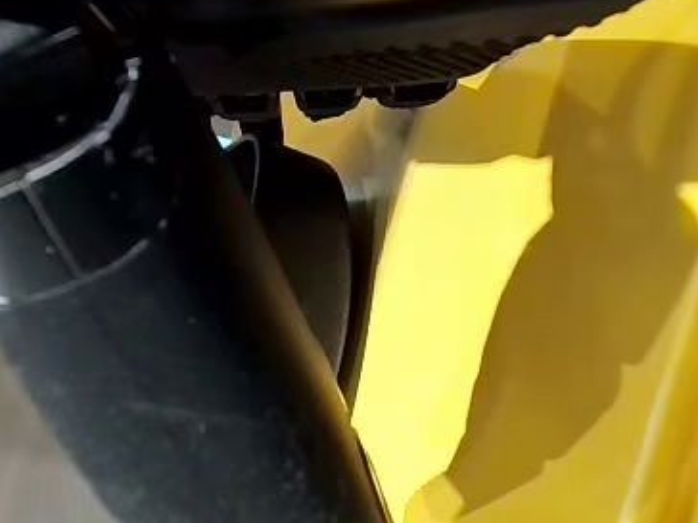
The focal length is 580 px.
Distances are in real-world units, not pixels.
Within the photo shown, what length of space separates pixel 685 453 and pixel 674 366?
0.012 meters

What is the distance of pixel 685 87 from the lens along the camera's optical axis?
0.320ft

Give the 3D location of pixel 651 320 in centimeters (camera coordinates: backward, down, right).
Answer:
(-9.5, 0.9, 4.5)

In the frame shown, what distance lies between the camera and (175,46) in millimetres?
59

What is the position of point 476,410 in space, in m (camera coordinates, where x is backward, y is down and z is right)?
(-0.122, 0.030, 0.025)

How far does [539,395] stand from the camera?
0.109 metres

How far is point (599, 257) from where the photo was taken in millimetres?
105

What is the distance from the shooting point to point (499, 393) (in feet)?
0.385

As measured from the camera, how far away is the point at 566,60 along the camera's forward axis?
0.395 ft

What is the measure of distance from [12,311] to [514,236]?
9.7 centimetres

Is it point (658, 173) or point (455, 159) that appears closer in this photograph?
point (658, 173)

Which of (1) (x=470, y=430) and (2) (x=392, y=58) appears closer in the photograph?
(2) (x=392, y=58)

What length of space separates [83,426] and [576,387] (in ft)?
0.259

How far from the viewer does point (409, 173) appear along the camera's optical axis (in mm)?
164

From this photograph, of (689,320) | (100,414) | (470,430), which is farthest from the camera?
(470,430)

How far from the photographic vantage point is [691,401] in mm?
91

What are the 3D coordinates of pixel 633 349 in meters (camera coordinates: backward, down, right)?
(-0.096, 0.013, 0.043)

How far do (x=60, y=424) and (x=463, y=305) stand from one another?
9.2cm

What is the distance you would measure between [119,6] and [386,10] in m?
0.025

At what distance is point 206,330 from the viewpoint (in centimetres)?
5.8

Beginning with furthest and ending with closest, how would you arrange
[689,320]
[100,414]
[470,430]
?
[470,430] > [689,320] > [100,414]

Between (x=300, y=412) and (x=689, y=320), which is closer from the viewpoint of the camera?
(x=300, y=412)

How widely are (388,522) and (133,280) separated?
56 mm
